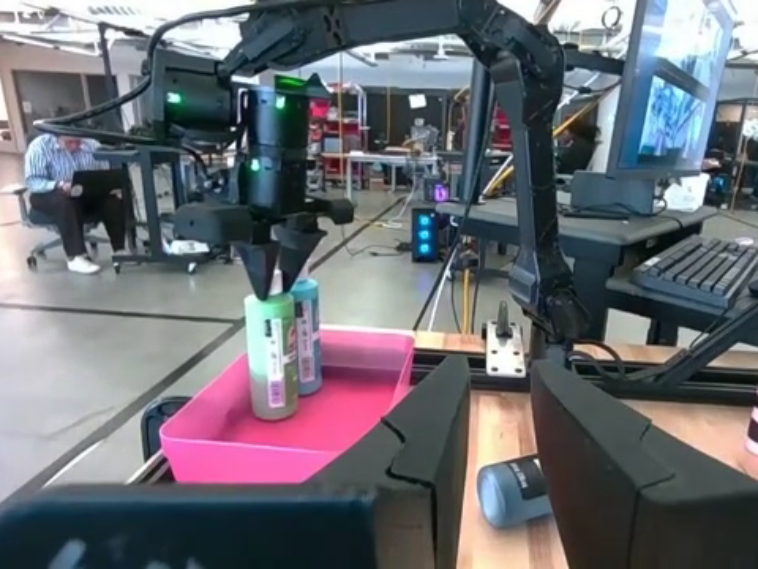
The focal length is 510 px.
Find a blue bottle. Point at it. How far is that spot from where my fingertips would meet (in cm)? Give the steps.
Where the fingertips would meet: pixel (502, 378), depth: about 11.0 cm
Blue bottle: pixel (303, 291), depth: about 58.0 cm
Forward = object depth - fingertip depth = 58.0 - 11.0 = 47.0 cm
Right of the fingertips: about -18.1 cm
Down from the fingertips: about -1.6 cm
Straight-line distance = sqrt(forward^2 + right^2 + down^2) = sqrt(47.0^2 + (-18.1)^2 + (-1.6)^2) = 50.4 cm
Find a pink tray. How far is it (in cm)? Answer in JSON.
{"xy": [226, 448], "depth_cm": 40.8}
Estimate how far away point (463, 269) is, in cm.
130.1
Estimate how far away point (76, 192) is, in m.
3.498
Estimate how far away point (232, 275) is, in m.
3.714
